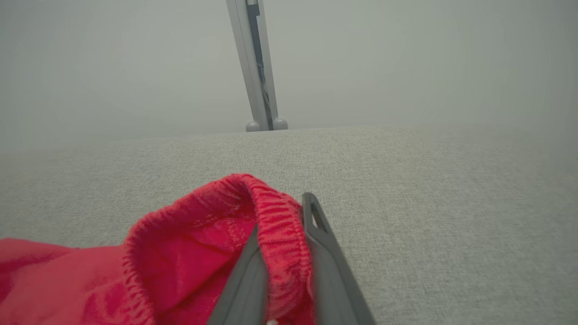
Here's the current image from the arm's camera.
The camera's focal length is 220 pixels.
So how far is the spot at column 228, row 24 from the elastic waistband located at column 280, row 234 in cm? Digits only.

52.5

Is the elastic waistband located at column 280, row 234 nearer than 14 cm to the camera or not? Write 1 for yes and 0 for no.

1

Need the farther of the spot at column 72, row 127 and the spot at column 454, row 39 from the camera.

spot at column 72, row 127

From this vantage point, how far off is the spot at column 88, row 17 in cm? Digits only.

44.9

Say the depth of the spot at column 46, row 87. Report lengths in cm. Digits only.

54.9

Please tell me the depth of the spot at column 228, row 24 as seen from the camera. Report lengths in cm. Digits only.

45.4

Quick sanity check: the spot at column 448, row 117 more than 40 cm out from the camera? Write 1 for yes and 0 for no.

1

